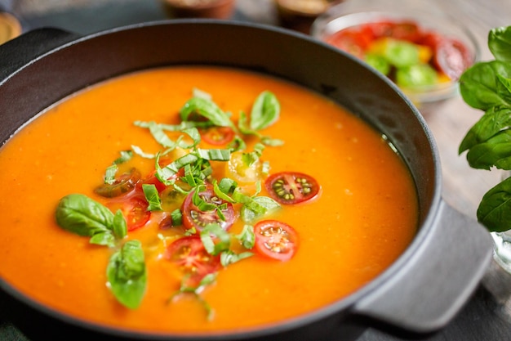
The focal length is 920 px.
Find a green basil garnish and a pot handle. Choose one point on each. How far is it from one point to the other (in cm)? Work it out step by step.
Green basil garnish: at (89, 219), depth ≈ 47.0 cm
Pot handle: at (433, 277), depth ≈ 40.8 cm
Difference across the image ≈ 16.5 cm
Depth difference = 47.0 − 40.8 = 6.2 cm
Straight-line distance = √(difference across the image² + depth difference²) = √(16.5² + 6.2²) = 17.6 cm
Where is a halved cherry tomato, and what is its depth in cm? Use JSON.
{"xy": [291, 187], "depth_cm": 51.0}
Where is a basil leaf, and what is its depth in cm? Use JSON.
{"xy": [128, 274], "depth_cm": 44.3}
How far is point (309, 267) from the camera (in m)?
0.47
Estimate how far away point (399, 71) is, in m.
0.66
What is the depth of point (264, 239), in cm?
47.5
